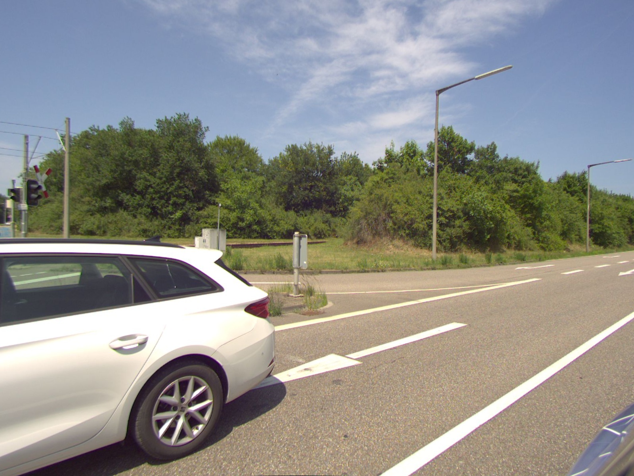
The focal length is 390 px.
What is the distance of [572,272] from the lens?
1747 centimetres

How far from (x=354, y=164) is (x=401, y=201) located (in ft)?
118

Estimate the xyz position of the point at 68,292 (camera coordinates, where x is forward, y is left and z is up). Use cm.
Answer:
(344, 223, -47)

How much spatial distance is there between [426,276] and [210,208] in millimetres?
30711

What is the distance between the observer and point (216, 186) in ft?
156

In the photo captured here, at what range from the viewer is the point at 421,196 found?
27.1 m

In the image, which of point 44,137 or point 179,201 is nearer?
point 44,137

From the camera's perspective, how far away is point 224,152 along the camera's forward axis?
55.7 meters

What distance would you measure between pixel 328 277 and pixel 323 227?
36023 mm

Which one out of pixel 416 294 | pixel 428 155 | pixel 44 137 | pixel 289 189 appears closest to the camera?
pixel 416 294

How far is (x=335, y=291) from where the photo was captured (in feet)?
34.9

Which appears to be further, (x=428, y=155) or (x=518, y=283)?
(x=428, y=155)

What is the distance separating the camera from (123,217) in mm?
39732

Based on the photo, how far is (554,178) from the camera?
51.4 metres

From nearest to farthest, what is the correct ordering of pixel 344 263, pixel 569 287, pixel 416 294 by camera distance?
pixel 416 294 < pixel 569 287 < pixel 344 263

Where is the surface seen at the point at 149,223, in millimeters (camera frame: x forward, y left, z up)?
(39320, 17052, 1452)

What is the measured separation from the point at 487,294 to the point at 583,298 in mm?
2173

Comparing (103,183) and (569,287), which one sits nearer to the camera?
(569,287)

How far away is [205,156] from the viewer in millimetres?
43630

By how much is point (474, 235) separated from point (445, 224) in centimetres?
386

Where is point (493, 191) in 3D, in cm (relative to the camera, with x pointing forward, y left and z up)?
(3192, -1406, 356)

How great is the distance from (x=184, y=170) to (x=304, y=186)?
17690mm

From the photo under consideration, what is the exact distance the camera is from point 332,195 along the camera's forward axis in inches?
2241
